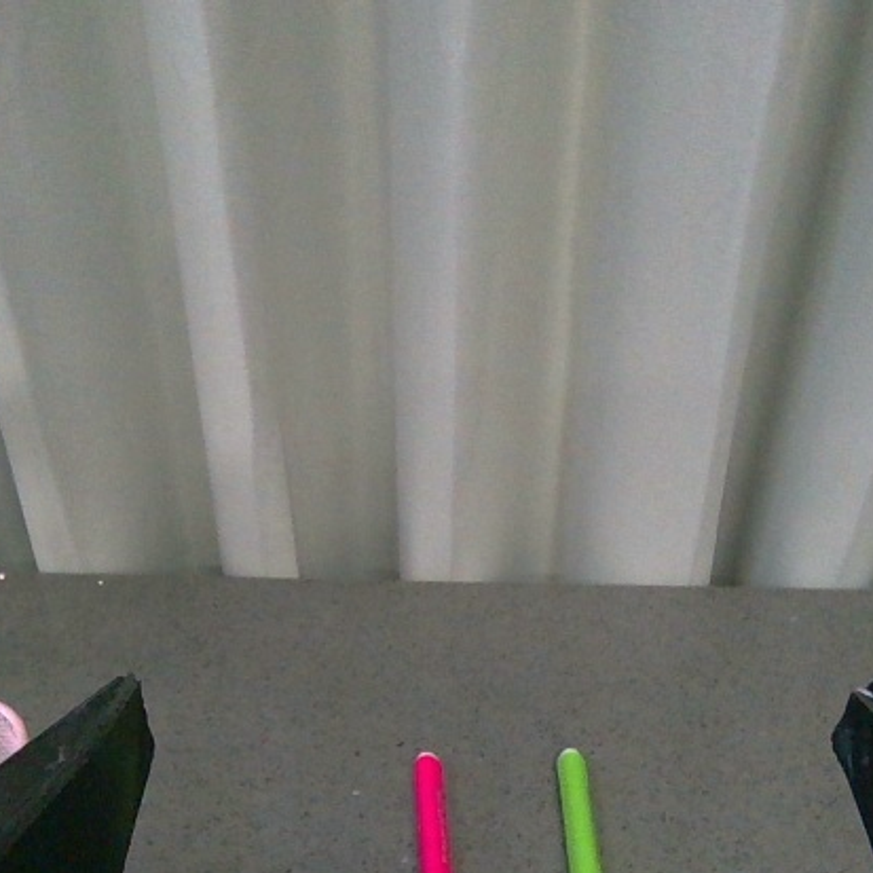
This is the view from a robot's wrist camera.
- how far r the fingers from the pink pen located at (434, 819)
- 0.364 metres
- how far r the fingers from the green marker located at (573, 787)
- 0.385 metres
